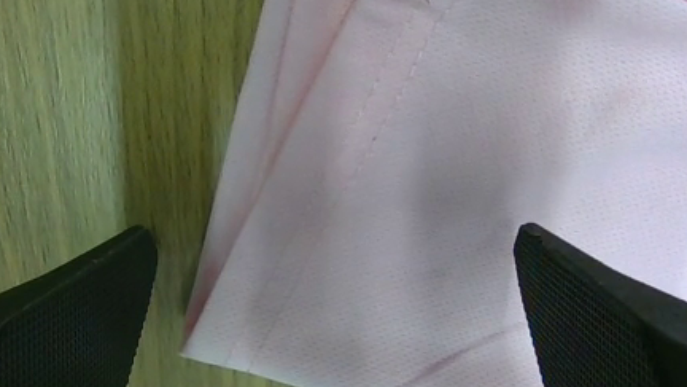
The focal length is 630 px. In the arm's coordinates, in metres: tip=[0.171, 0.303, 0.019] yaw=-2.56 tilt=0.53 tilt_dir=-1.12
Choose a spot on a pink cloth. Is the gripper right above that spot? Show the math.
Pink cloth: pixel (586, 29)
Where the gripper would land: (329, 227)
Offset right in the image ≈ 0.059 m
Offset up in the image ≈ 0.048 m
Image right, in the arm's axes = (cos(yaw), sin(yaw)) = (cos(-2.56), sin(-2.56)) = (-0.836, -0.549)
Image up, in the arm's axes = (-sin(yaw), cos(yaw)) = (0.549, -0.836)
Move = offset right × image right + offset up × image up = 0.059 × (-0.836, -0.549) + 0.048 × (0.549, -0.836) = (-0.023, -0.073) m
Goal = tip + move = (0.171, 0.303) + (-0.023, -0.073) = (0.148, 0.230) m
Distance to move = √((-0.023)² + (-0.073)²) = 0.077 m
Lined up (within 0.02 m)? 0.077 ≥ 0.02, so no
